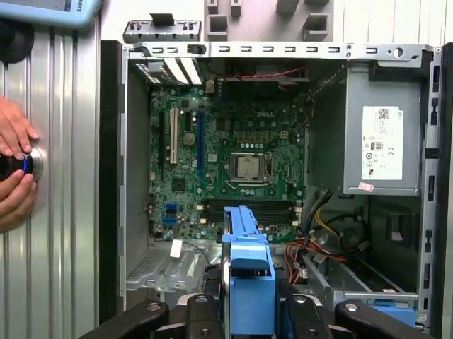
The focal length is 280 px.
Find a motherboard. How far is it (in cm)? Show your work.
Location: (222, 151)
Edge pixels: (150, 162), (303, 165)
Apparent span = √((303 − 150)² + (165 − 162)²) = 153 px
Physical span ≈ 24.1 cm
Depth = focal length × physical span / apparent span = 280 × 24.1 / 153 = 44.1 cm
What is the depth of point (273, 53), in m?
0.280
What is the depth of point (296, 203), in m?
0.430
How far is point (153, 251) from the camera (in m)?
0.437
